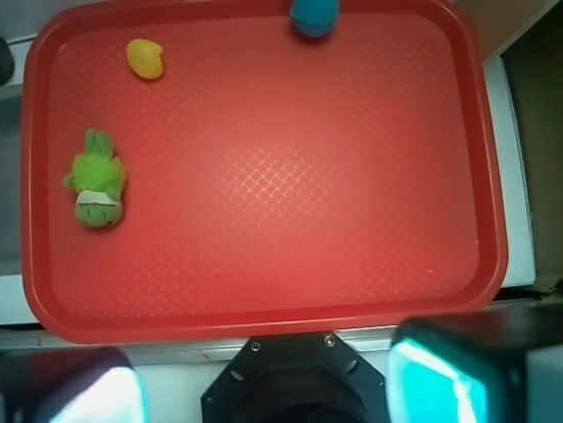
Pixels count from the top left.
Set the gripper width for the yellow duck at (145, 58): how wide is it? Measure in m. 0.03m
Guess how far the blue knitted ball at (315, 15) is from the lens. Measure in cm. 27cm
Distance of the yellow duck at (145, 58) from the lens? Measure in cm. 27cm
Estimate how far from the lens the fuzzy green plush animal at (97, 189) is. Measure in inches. 10in
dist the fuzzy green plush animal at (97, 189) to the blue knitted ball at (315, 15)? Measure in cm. 23cm
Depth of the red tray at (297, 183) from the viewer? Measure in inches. 11in
